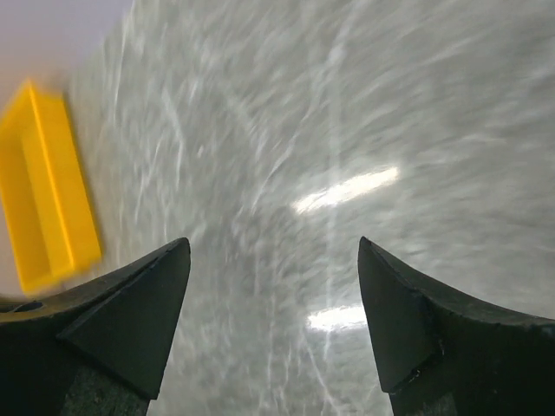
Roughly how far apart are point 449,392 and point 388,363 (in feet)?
0.124

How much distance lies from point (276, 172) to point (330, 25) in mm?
176

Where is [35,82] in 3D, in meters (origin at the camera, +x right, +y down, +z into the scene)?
(-0.499, -0.247, 0.674)

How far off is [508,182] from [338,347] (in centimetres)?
24.8

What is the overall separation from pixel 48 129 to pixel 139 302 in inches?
27.20

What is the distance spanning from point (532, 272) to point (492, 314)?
280 mm

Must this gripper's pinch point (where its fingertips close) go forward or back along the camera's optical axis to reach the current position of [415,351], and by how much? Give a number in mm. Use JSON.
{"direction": "back", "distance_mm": 66}

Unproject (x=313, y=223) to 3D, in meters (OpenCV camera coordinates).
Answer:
(0.034, 0.020, 0.402)

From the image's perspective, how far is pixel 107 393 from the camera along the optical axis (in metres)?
0.083

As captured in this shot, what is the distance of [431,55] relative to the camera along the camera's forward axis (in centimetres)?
32.2

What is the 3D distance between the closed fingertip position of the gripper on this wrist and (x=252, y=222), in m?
0.303

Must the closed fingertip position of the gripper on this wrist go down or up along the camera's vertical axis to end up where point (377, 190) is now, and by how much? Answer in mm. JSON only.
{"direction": "up", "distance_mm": 35}

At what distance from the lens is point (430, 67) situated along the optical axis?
1.061 ft

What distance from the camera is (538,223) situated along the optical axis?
0.939 feet

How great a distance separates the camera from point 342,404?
1.302 ft

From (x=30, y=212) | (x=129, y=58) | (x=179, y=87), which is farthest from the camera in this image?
(x=30, y=212)

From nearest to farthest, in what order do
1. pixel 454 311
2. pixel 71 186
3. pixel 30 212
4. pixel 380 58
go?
1. pixel 454 311
2. pixel 380 58
3. pixel 71 186
4. pixel 30 212

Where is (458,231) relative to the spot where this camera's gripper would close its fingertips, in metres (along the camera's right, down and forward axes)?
(0.170, 0.006, 0.171)

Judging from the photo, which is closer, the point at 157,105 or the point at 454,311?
the point at 454,311

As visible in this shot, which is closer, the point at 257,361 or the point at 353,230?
the point at 353,230

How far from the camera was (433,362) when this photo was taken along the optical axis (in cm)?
7.3

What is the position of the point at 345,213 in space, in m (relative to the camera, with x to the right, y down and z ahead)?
(0.068, 0.008, 0.380)

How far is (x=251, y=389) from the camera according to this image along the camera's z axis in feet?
1.545

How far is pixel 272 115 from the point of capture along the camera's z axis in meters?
0.423

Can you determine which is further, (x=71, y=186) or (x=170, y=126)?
(x=71, y=186)

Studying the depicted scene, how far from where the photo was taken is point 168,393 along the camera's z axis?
572 mm

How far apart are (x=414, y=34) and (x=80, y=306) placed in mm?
360
